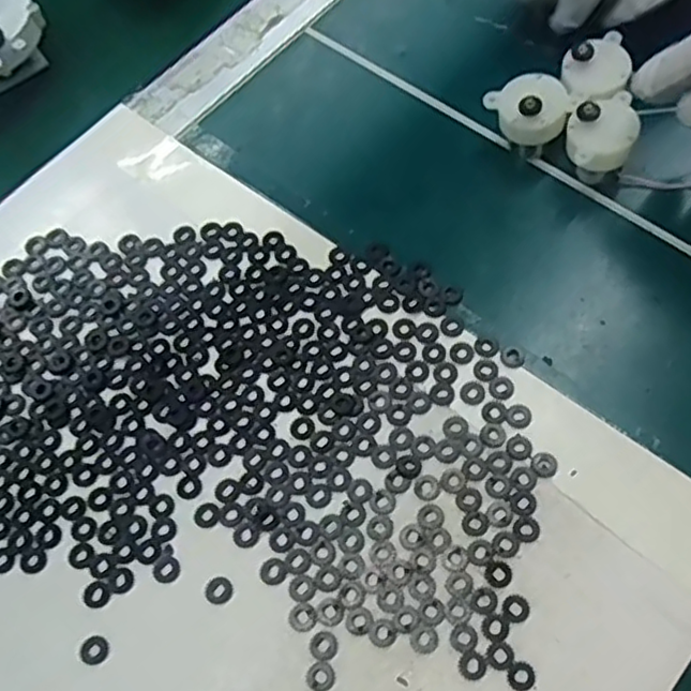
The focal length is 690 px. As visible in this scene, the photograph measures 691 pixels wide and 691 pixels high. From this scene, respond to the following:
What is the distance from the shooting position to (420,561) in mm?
260

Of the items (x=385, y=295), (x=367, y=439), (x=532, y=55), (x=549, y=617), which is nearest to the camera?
(x=549, y=617)

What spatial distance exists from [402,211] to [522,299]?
0.244ft

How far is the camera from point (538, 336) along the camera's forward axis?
30.1 centimetres

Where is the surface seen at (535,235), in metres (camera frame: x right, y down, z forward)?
(0.091, -0.051, 0.327)

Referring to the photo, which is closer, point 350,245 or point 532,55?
point 350,245

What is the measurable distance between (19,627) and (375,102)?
29.7 cm

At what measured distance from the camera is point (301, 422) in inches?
11.74

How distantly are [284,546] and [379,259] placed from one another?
0.460ft

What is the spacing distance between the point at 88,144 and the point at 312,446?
214 millimetres

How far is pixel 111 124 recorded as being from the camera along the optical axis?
398mm

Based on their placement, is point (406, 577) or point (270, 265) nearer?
point (406, 577)

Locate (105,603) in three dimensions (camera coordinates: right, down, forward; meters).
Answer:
(-0.094, 0.103, 0.273)

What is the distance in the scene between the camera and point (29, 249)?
36.1 centimetres

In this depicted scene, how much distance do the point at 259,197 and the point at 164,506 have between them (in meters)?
0.159

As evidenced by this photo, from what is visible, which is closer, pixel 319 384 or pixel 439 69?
pixel 319 384

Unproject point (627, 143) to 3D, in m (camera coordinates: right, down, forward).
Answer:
(0.129, -0.091, 0.315)

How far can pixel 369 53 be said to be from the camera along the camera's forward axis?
399 mm

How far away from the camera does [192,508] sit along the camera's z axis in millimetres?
287

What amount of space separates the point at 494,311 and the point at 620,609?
0.455 ft

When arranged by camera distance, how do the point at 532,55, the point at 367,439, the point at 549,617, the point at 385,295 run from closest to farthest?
1. the point at 549,617
2. the point at 367,439
3. the point at 385,295
4. the point at 532,55

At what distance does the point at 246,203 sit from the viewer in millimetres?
357

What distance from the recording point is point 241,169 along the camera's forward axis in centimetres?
36.9
